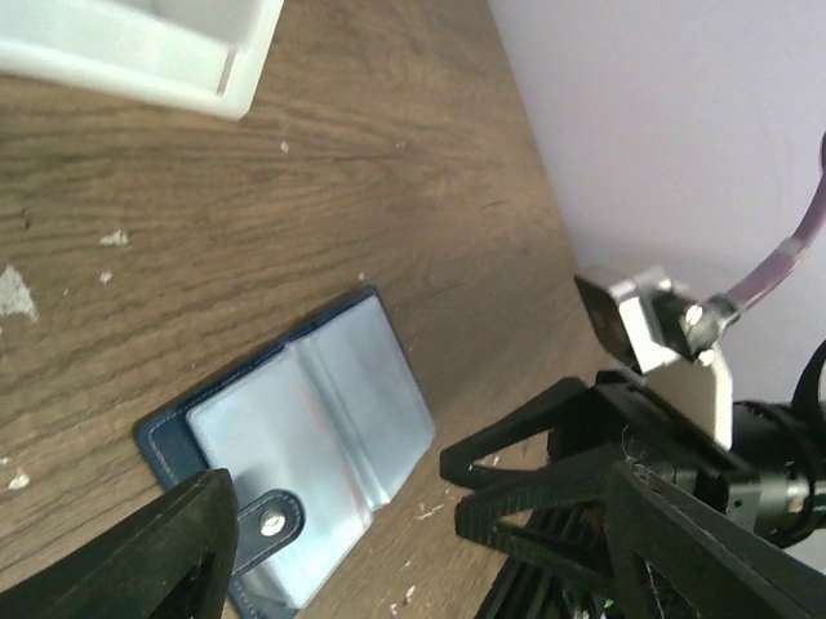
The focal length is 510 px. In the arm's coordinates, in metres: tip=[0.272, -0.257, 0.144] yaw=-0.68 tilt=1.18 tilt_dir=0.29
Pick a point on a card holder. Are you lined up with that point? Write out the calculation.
Card holder: at (316, 424)
Where the gripper would land if lowered straight down: (103, 521)
Error right in the picture ≈ 0.079 m
Error up in the picture ≈ 0.044 m
Picture right, in the arm's axes = (cos(yaw), sin(yaw)) = (cos(-0.68), sin(-0.68)) = (0.778, -0.629)
Picture up, in the arm's axes = (-sin(yaw), cos(yaw)) = (0.629, 0.778)
Move = error right · picture right + error up · picture up = 0.079 · (0.778, -0.629) + 0.044 · (0.629, 0.778) = (0.089, -0.015) m
Target = tip + move = (0.272, -0.257) + (0.089, -0.015) = (0.361, -0.272) m
Distance to move = √(0.089² + (-0.015)²) = 0.090 m
Lined up (within 0.02 m)? 0.090 ≥ 0.02, so no
